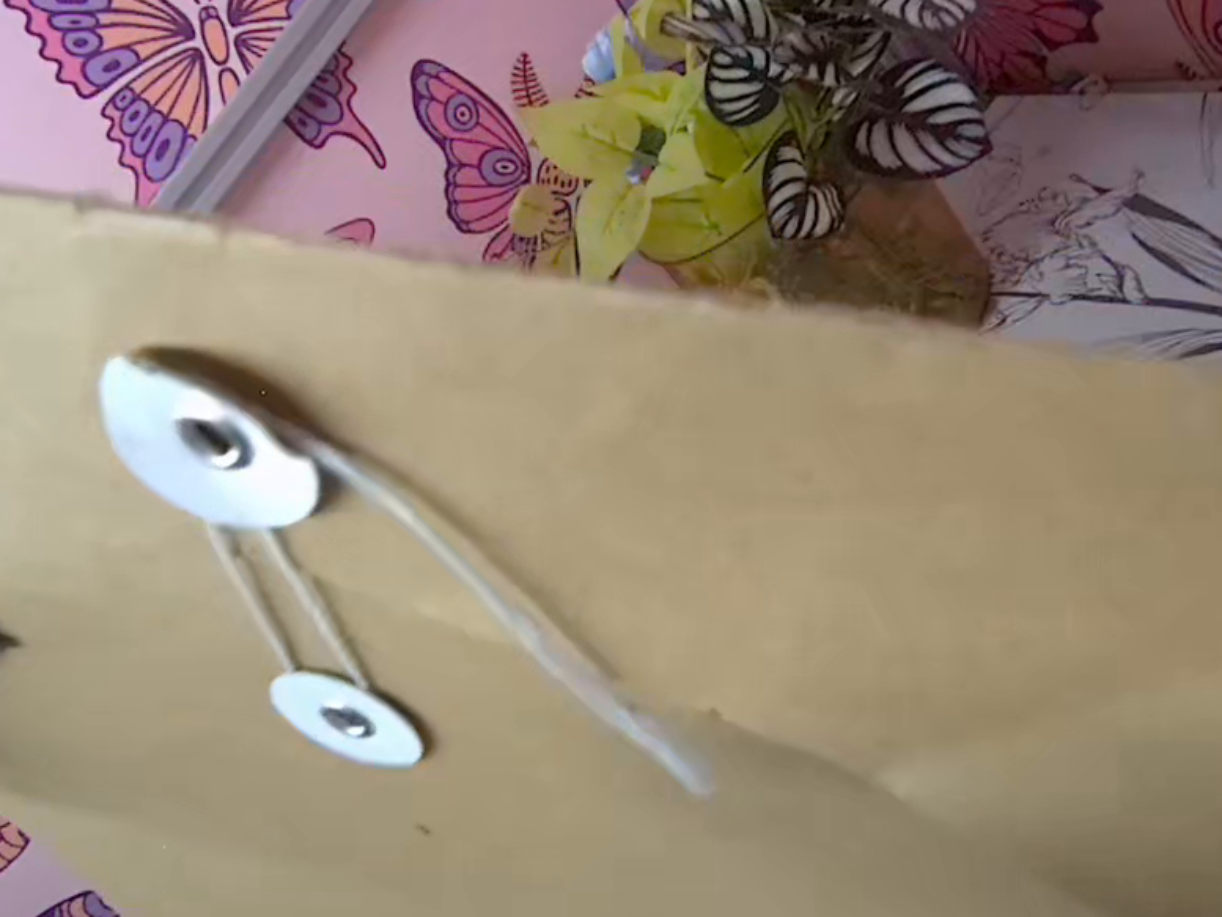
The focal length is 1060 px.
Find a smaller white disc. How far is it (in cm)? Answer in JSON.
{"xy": [337, 716], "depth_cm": 15.7}
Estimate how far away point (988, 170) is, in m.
0.73
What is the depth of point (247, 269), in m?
0.10
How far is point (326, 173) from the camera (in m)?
0.71
